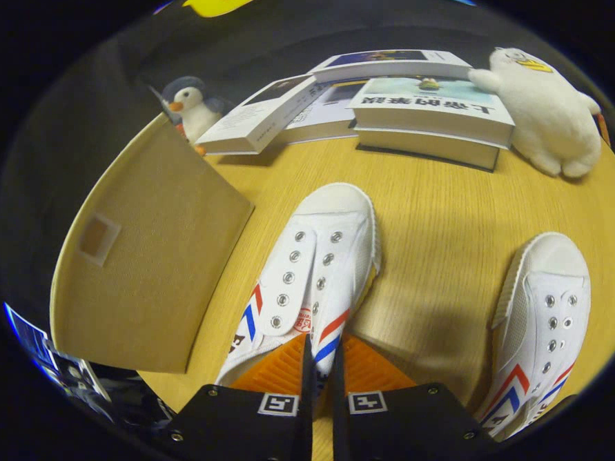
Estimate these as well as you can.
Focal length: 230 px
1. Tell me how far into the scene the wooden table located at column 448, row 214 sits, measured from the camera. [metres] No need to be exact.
Around 0.17 m.
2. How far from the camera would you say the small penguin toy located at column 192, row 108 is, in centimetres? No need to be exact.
I'd estimate 36 cm.
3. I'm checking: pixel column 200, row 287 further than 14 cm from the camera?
yes
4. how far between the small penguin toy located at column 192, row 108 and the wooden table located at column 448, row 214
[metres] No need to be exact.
Around 0.50 m.
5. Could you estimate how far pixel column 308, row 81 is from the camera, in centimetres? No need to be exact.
The depth is 33 cm.
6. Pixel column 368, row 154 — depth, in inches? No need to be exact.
Maybe 10 in.
